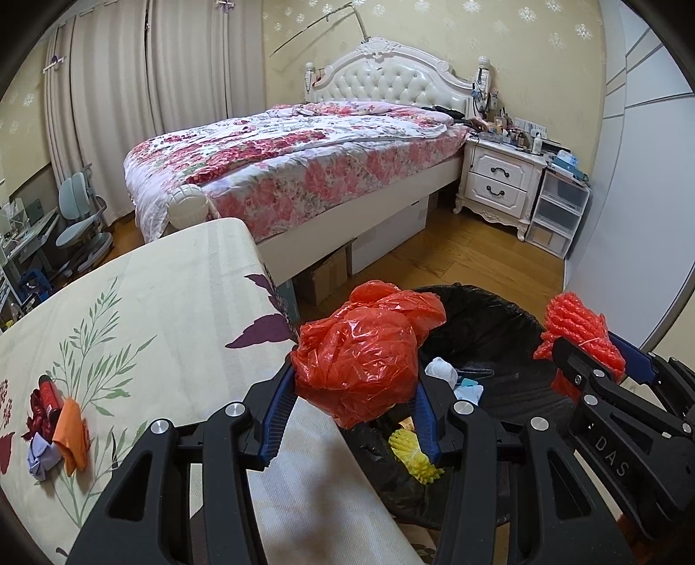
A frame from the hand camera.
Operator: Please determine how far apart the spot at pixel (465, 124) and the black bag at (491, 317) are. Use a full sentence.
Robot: Between the spot at pixel (465, 124) and the black bag at (491, 317), the distance is 1699 mm.
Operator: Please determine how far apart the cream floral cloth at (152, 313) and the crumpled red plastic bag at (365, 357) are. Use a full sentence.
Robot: Between the cream floral cloth at (152, 313) and the crumpled red plastic bag at (365, 357), the distance is 211 mm.
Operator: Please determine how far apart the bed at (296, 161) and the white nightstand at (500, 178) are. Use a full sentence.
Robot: Between the bed at (296, 161) and the white nightstand at (500, 178), the distance is 1331 mm.
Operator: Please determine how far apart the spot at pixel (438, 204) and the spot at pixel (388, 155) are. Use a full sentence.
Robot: Between the spot at pixel (438, 204) and the spot at pixel (388, 155), the distance is 1032 mm.
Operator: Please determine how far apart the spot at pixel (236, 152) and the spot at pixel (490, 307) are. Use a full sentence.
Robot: Between the spot at pixel (236, 152) and the spot at pixel (490, 307), the distance is 662 mm.
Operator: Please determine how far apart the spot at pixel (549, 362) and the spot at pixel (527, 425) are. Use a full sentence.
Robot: Between the spot at pixel (549, 362) and the spot at pixel (527, 425), the distance is 255 mm.
